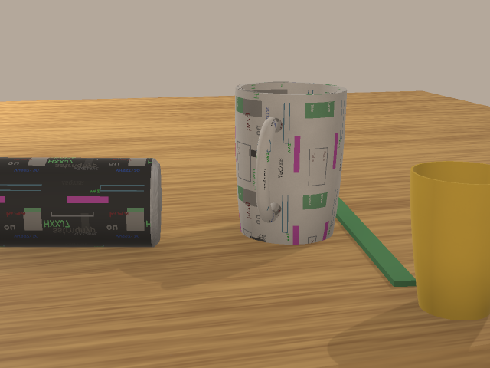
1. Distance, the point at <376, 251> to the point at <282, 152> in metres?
0.10
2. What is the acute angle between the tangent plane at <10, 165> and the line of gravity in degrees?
70
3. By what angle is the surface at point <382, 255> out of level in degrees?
0
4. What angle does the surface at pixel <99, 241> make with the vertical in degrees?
44
